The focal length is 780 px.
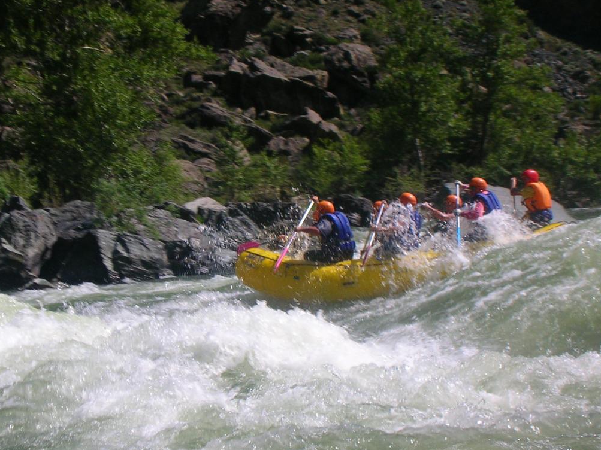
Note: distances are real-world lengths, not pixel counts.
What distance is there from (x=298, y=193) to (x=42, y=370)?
1427cm

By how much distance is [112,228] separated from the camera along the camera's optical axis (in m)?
13.0

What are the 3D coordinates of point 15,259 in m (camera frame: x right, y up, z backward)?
(-4.16, -0.50, -11.10)

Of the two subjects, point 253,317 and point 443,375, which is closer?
point 443,375

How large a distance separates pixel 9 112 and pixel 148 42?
3.82 m

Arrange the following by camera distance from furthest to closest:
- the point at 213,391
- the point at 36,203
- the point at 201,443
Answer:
1. the point at 36,203
2. the point at 213,391
3. the point at 201,443

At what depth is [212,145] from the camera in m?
24.1

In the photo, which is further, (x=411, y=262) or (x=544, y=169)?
(x=544, y=169)

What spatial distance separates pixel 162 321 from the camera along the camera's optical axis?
6.65 meters

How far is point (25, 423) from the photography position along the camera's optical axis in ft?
14.8

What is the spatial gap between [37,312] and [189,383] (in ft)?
9.89

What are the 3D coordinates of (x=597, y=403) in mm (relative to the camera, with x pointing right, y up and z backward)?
(1617, -976, -4389)

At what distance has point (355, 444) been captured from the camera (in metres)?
3.95

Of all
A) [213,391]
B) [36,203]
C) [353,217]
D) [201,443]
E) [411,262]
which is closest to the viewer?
[201,443]

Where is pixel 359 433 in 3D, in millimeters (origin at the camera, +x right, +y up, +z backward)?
(304, -1089, -4080)

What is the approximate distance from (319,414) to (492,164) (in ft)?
59.3

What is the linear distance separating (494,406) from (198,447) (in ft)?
5.42

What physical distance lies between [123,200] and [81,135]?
2.36m

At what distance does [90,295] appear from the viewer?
10.2 m

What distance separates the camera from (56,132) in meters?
15.5

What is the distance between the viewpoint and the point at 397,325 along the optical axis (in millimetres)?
7337

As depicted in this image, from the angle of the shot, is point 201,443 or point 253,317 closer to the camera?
point 201,443

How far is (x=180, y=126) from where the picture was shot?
1011 inches
